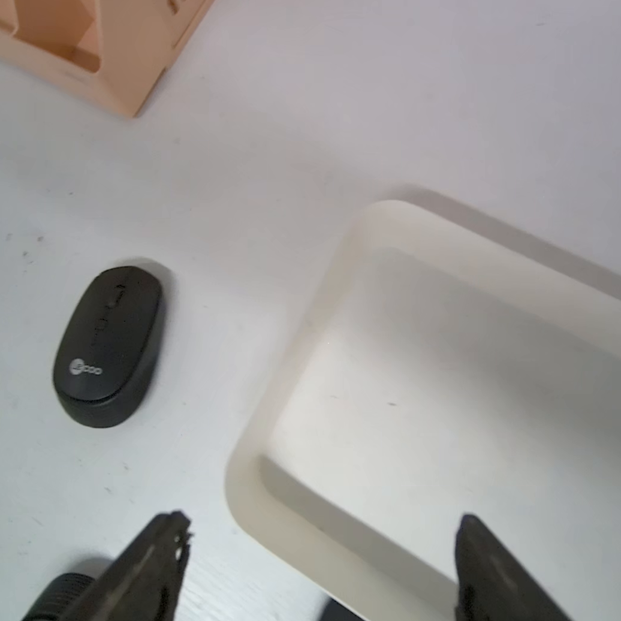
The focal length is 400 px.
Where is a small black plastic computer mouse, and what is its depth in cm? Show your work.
Pixel: (111, 342)
Edge pixels: (65, 330), (155, 361)
Size in pixels = sqrt((155 - 65)^2 + (361 - 330)^2) = 95 px
Physical size: about 5.8 cm
Depth = focal length * physical size / size in pixels = 400 * 5.8 / 95 = 24.4 cm
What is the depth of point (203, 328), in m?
0.271
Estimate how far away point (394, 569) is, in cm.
22.5
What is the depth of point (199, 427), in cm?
25.7
